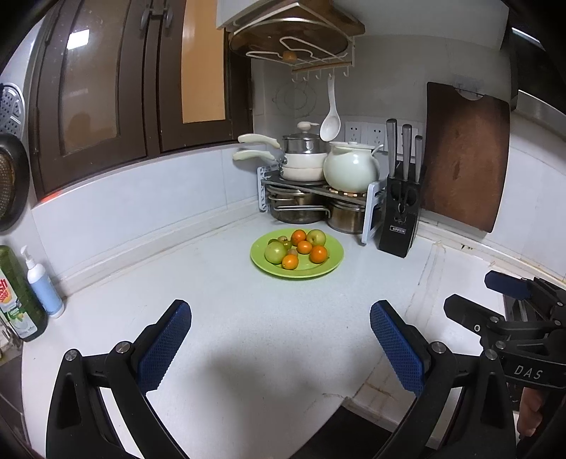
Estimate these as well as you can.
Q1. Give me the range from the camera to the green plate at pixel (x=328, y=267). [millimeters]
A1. 454 millimetres

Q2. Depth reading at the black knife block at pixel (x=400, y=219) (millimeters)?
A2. 481 millimetres

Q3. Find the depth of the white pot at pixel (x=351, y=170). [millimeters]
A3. 500 millimetres

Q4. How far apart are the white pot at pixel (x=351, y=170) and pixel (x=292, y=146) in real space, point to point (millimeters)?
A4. 220 millimetres

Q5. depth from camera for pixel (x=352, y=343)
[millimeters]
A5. 299 millimetres

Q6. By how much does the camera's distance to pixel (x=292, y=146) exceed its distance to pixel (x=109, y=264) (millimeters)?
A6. 185 millimetres

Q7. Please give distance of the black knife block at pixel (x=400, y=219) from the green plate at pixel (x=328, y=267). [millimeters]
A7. 225 millimetres

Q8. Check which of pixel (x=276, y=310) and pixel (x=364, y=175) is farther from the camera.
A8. Pixel (x=364, y=175)

